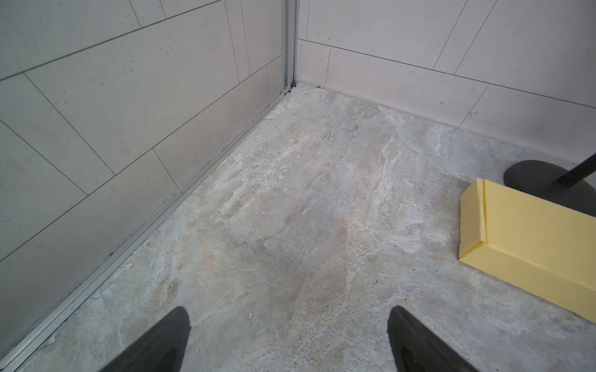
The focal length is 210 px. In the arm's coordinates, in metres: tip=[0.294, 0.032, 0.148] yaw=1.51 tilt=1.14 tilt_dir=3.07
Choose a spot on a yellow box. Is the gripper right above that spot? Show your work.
Yellow box: at (531, 245)
Spot straight below the gripper: (284, 349)
Error right in the picture ≈ 0.274 m
Error up in the picture ≈ 0.083 m
Picture right, in the arm's axes = (cos(yaw), sin(yaw)) = (cos(1.51), sin(1.51)) = (0.061, 0.998)
Picture up, in the arm's axes = (-sin(yaw), cos(yaw)) = (-0.998, 0.061)
Move = error right · picture right + error up · picture up = 0.274 · (0.061, 0.998) + 0.083 · (-0.998, 0.061) = (-0.066, 0.279) m
Goal = tip + move = (0.294, 0.032) + (-0.066, 0.279) = (0.228, 0.311) m
Length of the move = √((-0.066)² + 0.279²) = 0.287 m
Lined up (within 0.02 m)? 0.287 ≥ 0.02, so no
